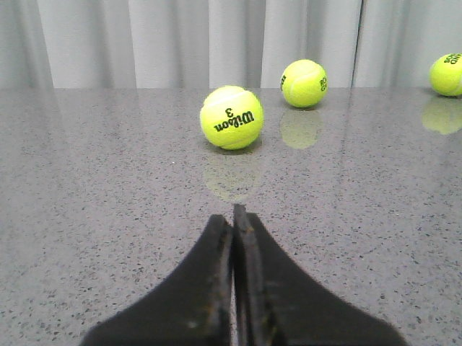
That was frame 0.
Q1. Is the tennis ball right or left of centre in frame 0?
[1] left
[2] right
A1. 2

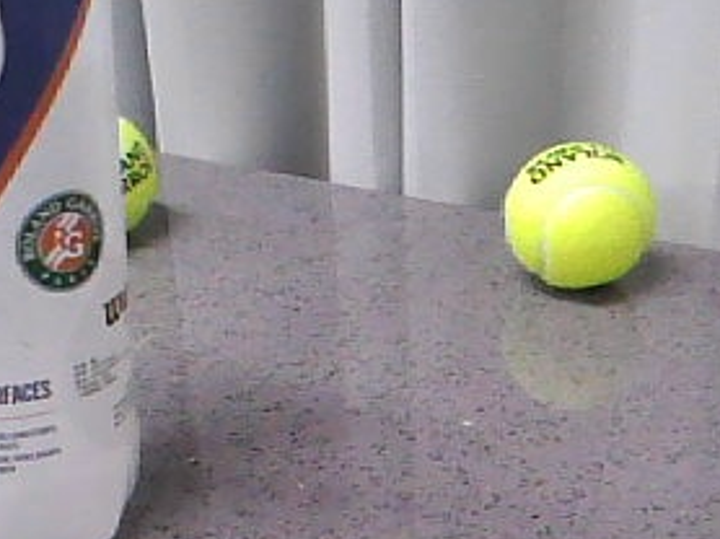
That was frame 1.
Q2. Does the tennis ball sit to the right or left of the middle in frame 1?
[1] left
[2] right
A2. 2

